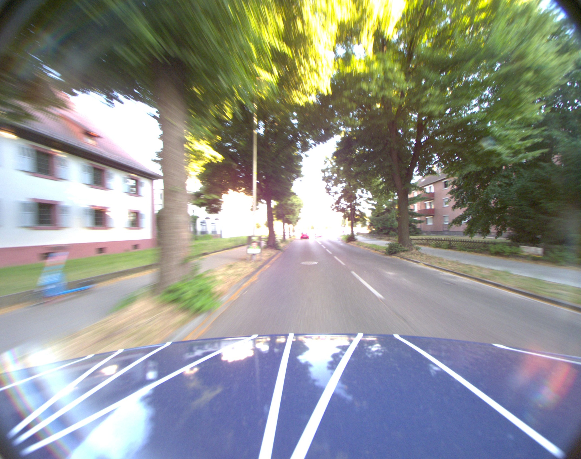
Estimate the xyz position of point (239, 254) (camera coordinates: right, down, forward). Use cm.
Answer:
(-349, 154, 1358)

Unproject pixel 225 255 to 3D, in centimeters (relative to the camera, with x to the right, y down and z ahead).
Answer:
(-433, 154, 1335)

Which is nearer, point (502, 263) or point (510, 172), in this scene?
point (502, 263)

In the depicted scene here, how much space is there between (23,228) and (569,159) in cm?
2663

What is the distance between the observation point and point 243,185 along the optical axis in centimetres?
1379

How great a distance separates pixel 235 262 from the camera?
10.6 metres

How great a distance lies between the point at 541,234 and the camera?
31.9 ft

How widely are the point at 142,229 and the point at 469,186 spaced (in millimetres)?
28446

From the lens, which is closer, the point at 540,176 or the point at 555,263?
the point at 555,263

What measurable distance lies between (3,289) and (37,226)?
347 inches

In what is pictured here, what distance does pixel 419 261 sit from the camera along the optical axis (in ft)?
32.7

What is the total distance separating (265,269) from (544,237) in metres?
13.2

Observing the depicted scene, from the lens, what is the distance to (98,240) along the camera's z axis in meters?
14.9

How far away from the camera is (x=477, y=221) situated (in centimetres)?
1411

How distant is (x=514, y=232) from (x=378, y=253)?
698cm

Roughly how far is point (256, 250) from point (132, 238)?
14616mm

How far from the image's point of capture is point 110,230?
1580cm

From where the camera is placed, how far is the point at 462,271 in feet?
24.9

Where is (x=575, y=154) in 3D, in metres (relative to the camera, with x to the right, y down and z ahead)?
(13.05, -3.53, 9.37)

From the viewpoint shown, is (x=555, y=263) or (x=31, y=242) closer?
(x=555, y=263)

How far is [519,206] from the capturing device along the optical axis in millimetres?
10049

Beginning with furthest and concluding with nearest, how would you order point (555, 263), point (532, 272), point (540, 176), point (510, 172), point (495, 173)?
point (495, 173) → point (510, 172) → point (540, 176) → point (555, 263) → point (532, 272)

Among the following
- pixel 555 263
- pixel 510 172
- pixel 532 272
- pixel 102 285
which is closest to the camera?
pixel 102 285
